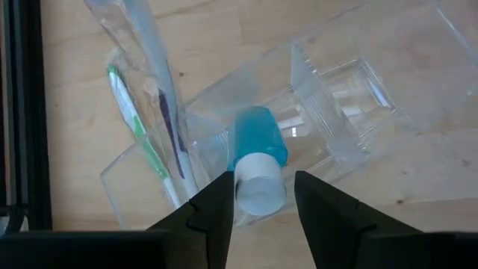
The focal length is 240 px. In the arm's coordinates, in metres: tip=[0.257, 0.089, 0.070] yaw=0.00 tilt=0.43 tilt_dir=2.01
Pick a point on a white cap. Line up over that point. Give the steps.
White cap: pixel (261, 187)
Going straight down, the gripper lands at: (263, 179)
Gap right in the image ~ 0.001 m
Gap up in the image ~ -0.002 m
Image right, in the arm's axes = (cos(yaw), sin(yaw)) = (cos(0.00), sin(0.00)) = (1.000, 0.000)
Image up, in the arm's axes = (-sin(yaw), cos(yaw)) = (0.000, 1.000)
Move = gap right * image right + gap up * image up = 0.001 * (1.000, 0.000) + (-0.002) * (0.000, 1.000) = (0.001, -0.002) m
Target = tip + move = (0.257, 0.089) + (0.001, -0.002) = (0.258, 0.087) m
Distance to move = sqrt(0.001**2 + (-0.002)**2) = 0.002 m
Lined up to begin with (within 0.02 m)? 0.002 < 0.02, so yes
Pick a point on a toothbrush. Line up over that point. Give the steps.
Toothbrush: pixel (128, 110)
Going straight down, the gripper lands at: (263, 179)
Gap right in the image ~ -0.136 m
Gap up in the image ~ 0.048 m
Image right, in the arm's axes = (cos(yaw), sin(yaw)) = (cos(0.00), sin(0.00)) = (1.000, 0.000)
Image up, in the arm's axes = (-sin(yaw), cos(yaw)) = (0.000, 1.000)
Move = gap right * image right + gap up * image up = -0.136 * (1.000, 0.000) + 0.048 * (0.000, 1.000) = (-0.136, 0.048) m
Target = tip + move = (0.257, 0.089) + (-0.136, 0.048) = (0.121, 0.137) m
Distance to move = sqrt((-0.136)**2 + 0.048**2) = 0.144 m
Lined up to begin with (within 0.02 m)? 0.144 >= 0.02, so no
